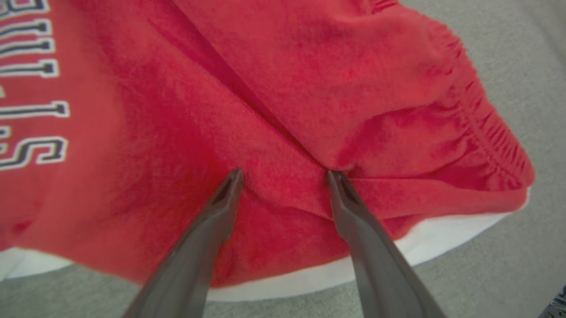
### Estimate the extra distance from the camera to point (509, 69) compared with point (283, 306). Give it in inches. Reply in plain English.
Estimated 1.4 in.

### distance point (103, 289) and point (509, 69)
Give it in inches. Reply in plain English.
They're about 9.2 in apart.

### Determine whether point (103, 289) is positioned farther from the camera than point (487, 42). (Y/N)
N

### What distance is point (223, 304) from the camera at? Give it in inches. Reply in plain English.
That's 3.3 in.

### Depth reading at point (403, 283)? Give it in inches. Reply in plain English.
Depth: 2.2 in.

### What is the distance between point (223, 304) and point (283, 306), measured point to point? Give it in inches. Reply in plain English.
About 1.0 in apart.

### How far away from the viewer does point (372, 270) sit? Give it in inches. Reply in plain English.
Roughly 2.4 in from the viewpoint.

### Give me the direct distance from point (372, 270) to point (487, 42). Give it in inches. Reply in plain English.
6.1 in

